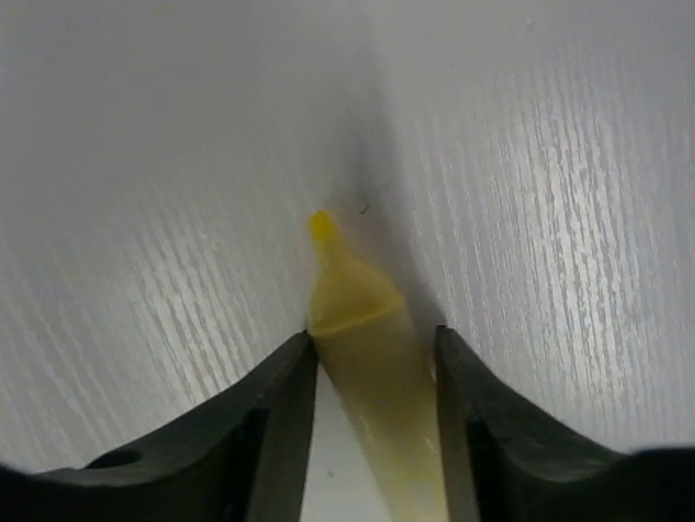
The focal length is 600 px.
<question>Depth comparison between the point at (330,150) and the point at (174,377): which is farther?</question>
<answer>The point at (174,377).</answer>
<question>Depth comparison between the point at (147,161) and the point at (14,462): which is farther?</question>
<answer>The point at (14,462).</answer>
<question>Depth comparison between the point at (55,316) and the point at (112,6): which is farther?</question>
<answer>The point at (55,316).</answer>
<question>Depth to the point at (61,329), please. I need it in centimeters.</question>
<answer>About 15.1 centimeters.</answer>
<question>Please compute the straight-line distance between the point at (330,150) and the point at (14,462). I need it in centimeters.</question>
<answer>About 11.9 centimeters.</answer>
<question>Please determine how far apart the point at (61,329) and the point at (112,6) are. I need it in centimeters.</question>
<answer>About 7.6 centimeters.</answer>
